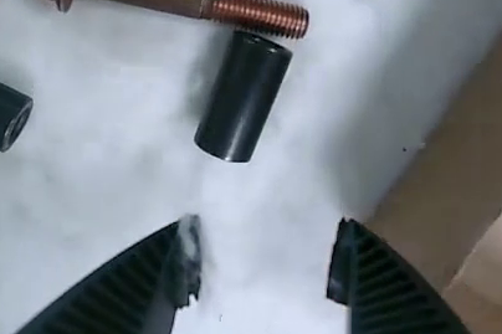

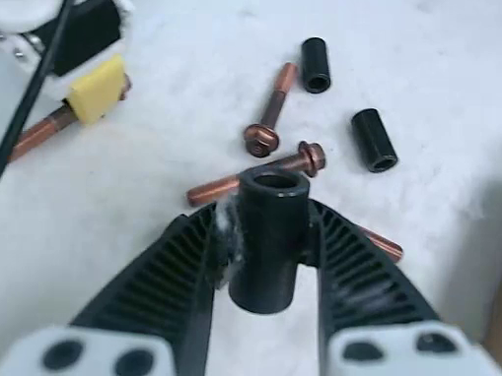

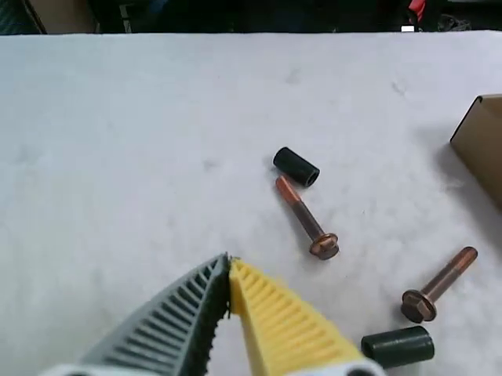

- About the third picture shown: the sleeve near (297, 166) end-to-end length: 3.9 cm
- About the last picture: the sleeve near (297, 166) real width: 1.9 cm
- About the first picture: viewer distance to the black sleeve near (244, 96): 15.2 cm
